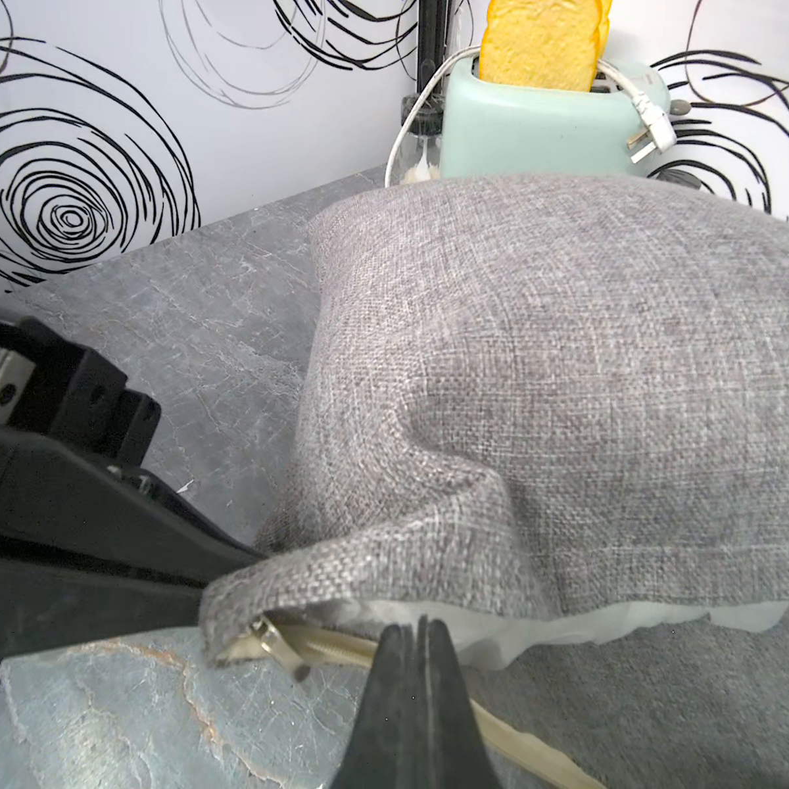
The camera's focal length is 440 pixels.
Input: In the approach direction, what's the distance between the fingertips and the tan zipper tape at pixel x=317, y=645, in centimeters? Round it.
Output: 1
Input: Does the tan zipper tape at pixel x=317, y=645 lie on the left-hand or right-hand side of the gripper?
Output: left
